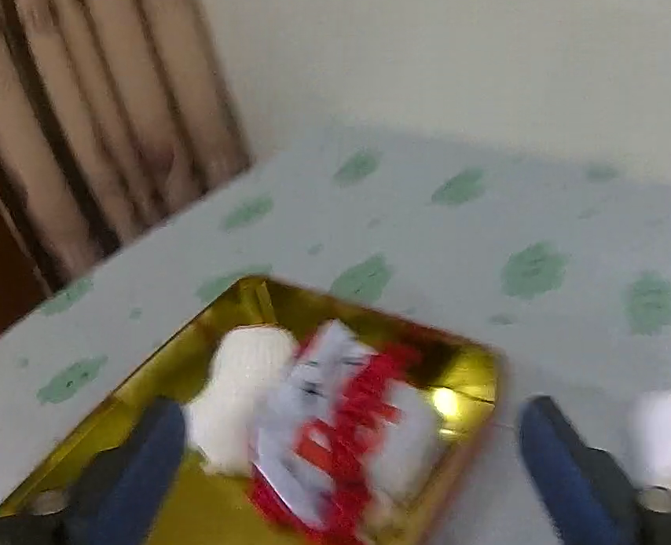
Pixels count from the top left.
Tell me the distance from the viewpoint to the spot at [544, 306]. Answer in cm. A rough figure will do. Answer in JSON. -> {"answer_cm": 30}
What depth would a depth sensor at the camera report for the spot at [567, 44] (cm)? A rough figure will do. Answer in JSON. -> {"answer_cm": 37}
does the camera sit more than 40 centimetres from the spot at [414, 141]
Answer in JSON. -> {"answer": true}
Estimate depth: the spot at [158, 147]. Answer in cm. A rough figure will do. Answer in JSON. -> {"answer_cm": 75}
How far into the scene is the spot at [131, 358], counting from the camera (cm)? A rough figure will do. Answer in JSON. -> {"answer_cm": 34}
